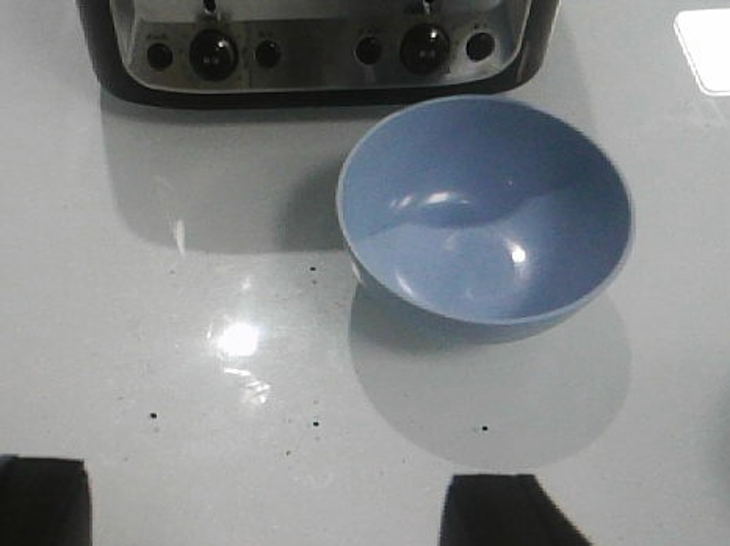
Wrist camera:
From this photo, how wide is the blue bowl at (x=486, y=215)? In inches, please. 5.2 in
